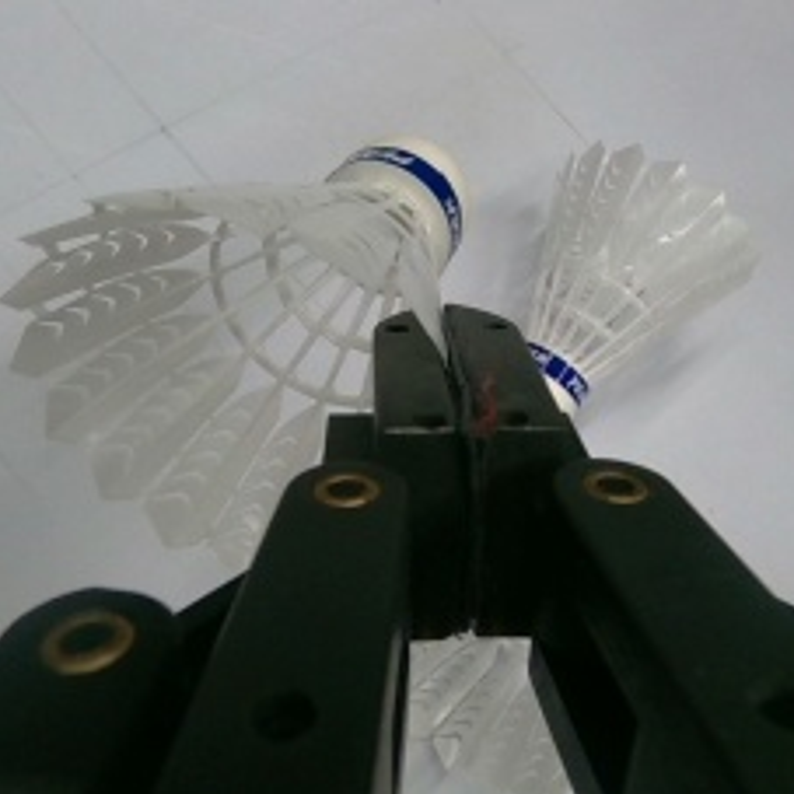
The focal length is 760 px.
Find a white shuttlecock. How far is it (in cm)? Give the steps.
Position in the image: (648, 250)
Opposite edges: (534, 313), (702, 187)
Apparent size = √((702 - 534)² + (313 - 187)²) = 210 px
Actual size ≈ 5.3 cm
Depth = focal length · actual size / apparent size = 760 · 5.3 / 210 = 19.2 cm
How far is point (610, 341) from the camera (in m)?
0.206
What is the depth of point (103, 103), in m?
0.219
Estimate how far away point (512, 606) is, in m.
0.088
